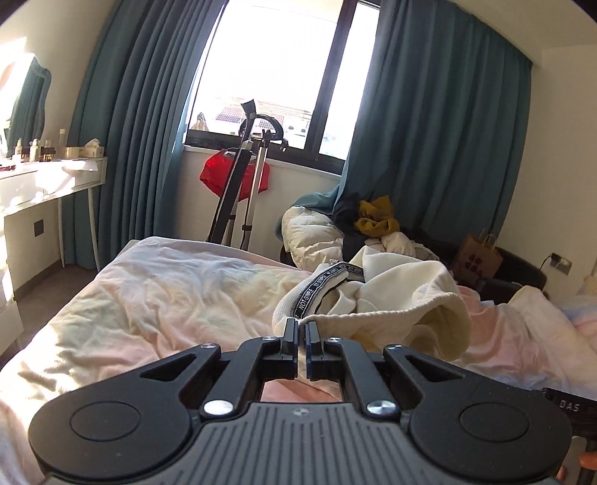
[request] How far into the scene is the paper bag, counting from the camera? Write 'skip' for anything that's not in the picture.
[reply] Maybe 170 centimetres.
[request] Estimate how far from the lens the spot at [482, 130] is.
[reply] Maybe 160 centimetres.
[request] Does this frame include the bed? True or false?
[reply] true
